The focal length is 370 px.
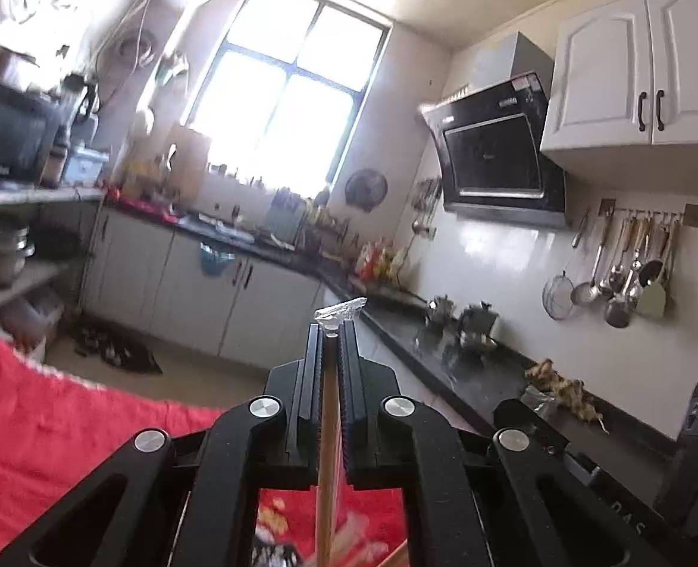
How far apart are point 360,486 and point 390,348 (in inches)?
41.78

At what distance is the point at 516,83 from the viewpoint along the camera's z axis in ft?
3.643

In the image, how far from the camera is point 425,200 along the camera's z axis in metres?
2.321

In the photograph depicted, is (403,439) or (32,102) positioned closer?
(403,439)

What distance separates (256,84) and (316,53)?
1.676ft

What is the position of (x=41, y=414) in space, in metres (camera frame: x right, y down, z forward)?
(-0.448, 0.211, 0.376)

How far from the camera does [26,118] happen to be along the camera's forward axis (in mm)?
634

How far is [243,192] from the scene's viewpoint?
2278 millimetres

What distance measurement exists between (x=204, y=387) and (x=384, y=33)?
2761 millimetres

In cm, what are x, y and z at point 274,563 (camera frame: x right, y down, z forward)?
(-6.5, 27.5, 27.5)

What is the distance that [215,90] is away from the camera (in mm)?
2132

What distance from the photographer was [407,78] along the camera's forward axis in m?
2.435

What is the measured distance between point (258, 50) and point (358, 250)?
1.603 meters

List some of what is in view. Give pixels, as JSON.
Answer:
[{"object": "red cloth", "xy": [27, 455]}, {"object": "microwave", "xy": [9, 133]}, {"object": "clear wrapper", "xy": [325, 466]}, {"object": "black counter", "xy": [475, 378]}]

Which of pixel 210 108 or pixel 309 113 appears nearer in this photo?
pixel 210 108

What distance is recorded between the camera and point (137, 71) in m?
1.586

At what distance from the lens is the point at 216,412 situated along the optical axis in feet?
2.146

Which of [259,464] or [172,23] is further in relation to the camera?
[172,23]
